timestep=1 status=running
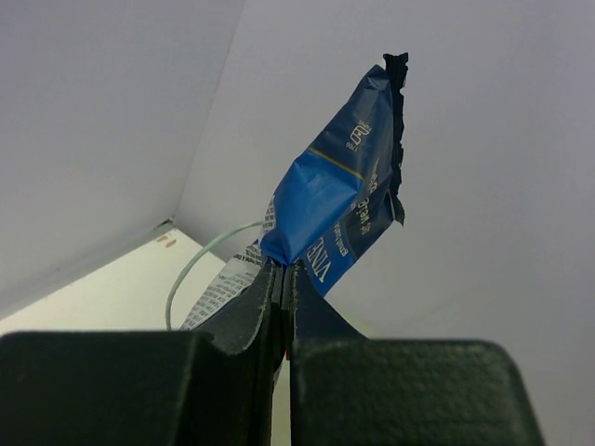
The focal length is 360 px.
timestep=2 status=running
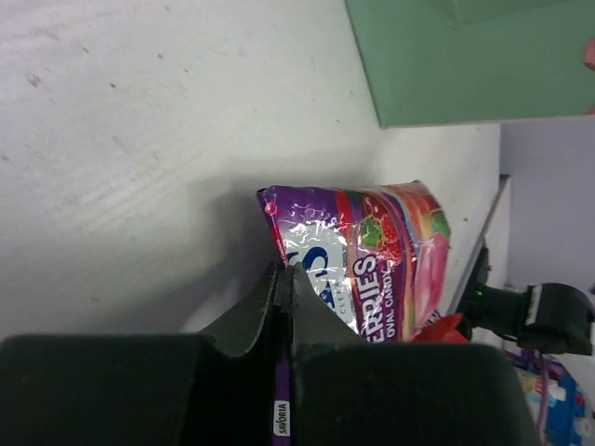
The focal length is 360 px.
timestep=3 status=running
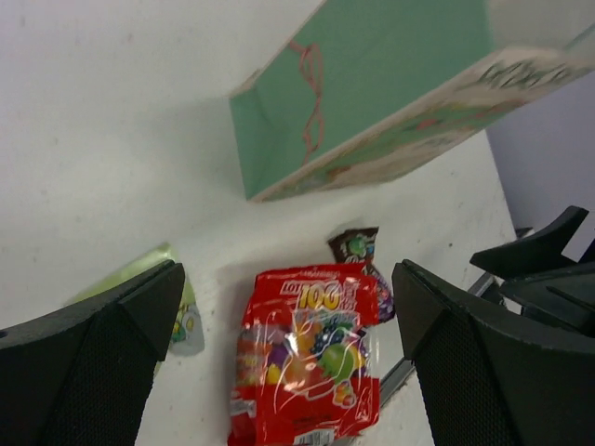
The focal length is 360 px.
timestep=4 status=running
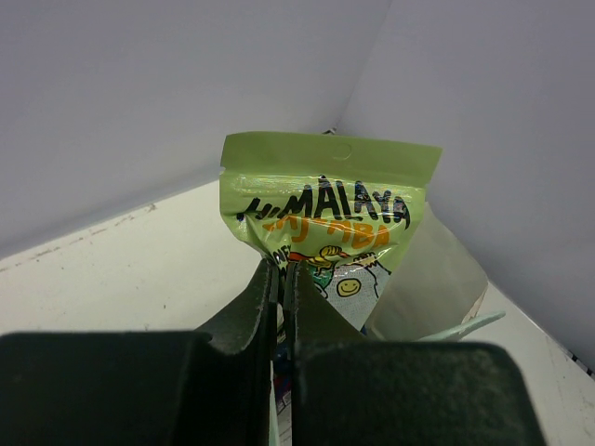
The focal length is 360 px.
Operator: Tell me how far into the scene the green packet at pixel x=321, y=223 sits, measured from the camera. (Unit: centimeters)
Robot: 14.0 cm
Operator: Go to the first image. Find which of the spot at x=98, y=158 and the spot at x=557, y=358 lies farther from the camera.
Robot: the spot at x=557, y=358
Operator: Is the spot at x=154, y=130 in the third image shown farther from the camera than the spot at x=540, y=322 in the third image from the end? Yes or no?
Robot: no
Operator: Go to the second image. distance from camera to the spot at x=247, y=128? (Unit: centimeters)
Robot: 15.6 cm
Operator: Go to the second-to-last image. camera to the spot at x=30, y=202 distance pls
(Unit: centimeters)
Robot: 26.1 cm
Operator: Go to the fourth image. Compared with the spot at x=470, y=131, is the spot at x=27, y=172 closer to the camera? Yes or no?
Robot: yes
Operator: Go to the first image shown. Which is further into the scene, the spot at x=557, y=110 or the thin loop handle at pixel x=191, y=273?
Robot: the thin loop handle at pixel x=191, y=273
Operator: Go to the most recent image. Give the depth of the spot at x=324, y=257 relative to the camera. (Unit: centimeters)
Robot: 14.6 cm
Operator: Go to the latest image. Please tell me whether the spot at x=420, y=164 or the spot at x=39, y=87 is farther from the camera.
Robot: the spot at x=39, y=87
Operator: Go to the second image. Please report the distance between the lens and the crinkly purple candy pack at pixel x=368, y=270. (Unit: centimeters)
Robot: 16.2 cm
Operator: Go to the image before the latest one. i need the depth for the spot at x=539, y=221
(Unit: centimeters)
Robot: 73.3 cm
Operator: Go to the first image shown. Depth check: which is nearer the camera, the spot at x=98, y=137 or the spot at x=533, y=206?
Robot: the spot at x=98, y=137
